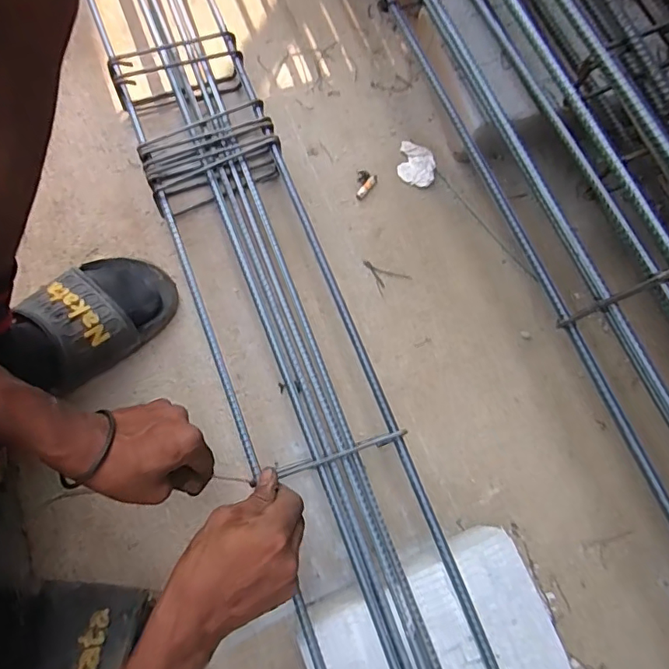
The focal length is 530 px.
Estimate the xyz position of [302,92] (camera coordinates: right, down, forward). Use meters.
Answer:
(-0.041, -0.307, 0.654)

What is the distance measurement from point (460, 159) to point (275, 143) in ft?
0.761

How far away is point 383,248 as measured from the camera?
61.5 cm

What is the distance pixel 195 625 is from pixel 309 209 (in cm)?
43.8

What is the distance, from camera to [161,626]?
348 mm

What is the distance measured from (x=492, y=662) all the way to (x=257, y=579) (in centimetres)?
22.6

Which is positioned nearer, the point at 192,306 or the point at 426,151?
the point at 192,306

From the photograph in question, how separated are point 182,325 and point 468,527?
0.362 meters

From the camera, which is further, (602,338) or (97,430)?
(602,338)

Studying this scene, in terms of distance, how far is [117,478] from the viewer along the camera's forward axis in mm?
363

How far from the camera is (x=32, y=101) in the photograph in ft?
0.970

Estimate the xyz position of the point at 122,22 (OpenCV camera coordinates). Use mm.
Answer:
(-278, -410, 658)

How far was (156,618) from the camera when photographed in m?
0.352

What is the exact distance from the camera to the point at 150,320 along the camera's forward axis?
547 mm

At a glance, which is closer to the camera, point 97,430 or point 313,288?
point 97,430

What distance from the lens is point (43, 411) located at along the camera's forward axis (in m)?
0.334

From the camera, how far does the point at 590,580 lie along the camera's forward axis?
551mm

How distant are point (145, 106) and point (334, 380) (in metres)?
0.405

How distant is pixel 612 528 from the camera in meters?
0.564

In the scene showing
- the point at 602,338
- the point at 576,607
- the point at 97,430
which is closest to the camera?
the point at 97,430

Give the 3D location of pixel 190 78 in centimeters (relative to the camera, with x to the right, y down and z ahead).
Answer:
(-17.6, -31.3, 62.0)

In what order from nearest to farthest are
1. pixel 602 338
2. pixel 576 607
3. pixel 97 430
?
pixel 97 430
pixel 576 607
pixel 602 338

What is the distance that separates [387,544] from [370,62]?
578mm
